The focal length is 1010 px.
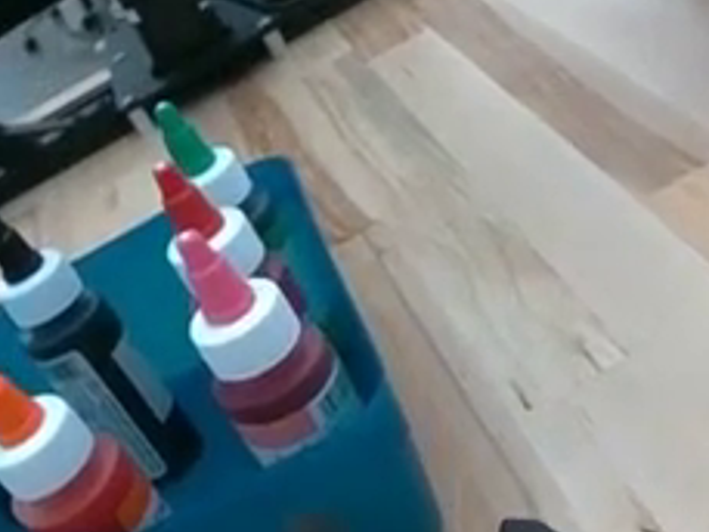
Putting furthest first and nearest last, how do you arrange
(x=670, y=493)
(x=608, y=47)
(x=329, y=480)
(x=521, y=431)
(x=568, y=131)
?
1. (x=608, y=47)
2. (x=568, y=131)
3. (x=521, y=431)
4. (x=670, y=493)
5. (x=329, y=480)

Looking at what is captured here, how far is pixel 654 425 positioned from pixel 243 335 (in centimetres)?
13.6

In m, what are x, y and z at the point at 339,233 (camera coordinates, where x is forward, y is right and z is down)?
(0.481, -0.007, -0.014)

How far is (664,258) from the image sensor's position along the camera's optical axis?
0.37 meters

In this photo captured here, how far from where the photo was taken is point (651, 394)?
1.034 feet

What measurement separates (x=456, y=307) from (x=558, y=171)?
8.7cm

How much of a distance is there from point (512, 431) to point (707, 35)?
0.806ft

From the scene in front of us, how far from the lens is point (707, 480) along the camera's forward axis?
280mm

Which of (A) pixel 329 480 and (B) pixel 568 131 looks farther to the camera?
(B) pixel 568 131

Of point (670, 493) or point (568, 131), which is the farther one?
point (568, 131)

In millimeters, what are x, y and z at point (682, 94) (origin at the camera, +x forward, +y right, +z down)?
(448, 141, -73)

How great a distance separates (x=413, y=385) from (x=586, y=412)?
0.07m

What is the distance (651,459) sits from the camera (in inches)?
11.60

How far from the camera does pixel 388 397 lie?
0.25 m

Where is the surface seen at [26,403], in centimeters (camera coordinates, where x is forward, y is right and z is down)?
(25.4, -8.4, 3.5)

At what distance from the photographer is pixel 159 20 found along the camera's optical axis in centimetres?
70.9

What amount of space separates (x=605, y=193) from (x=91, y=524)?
249 millimetres

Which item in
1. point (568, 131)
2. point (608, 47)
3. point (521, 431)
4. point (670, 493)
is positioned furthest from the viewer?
point (608, 47)

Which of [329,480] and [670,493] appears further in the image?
[670,493]

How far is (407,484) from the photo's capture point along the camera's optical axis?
0.850 ft

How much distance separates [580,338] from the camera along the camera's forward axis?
1.150ft

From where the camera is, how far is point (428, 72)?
1.898 ft

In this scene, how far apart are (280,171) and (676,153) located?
16.3 cm
